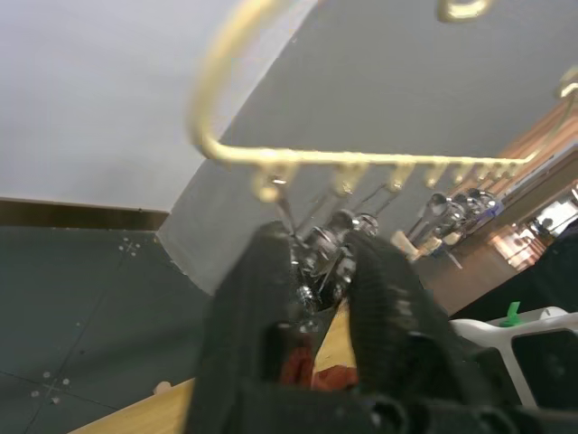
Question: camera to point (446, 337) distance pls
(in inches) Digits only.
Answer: 2.6

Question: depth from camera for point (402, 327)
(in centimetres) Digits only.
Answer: 6.7

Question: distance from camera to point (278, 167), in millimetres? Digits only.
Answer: 108

